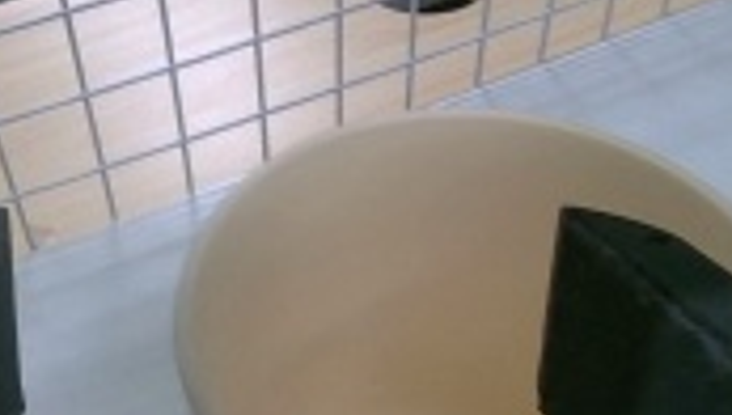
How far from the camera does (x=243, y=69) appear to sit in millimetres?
334

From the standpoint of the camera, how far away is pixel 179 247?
257 millimetres

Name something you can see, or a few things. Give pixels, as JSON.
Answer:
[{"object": "cream mug", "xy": [437, 408]}]

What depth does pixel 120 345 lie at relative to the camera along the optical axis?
0.759 ft

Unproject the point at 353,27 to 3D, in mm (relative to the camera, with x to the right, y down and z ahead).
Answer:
(-6, -69, 359)

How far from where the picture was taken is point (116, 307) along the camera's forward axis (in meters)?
0.240

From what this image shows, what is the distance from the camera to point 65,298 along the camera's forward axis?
241 mm

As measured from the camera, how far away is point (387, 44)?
35.1cm

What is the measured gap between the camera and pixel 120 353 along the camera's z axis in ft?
0.752

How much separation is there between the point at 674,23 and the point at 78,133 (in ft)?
0.685

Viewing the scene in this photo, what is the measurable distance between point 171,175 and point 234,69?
0.062 m

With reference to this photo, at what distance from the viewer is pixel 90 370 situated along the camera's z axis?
225 mm

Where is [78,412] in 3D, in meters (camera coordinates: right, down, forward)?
(-0.070, 0.050, 0.216)

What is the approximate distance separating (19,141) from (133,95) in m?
0.044
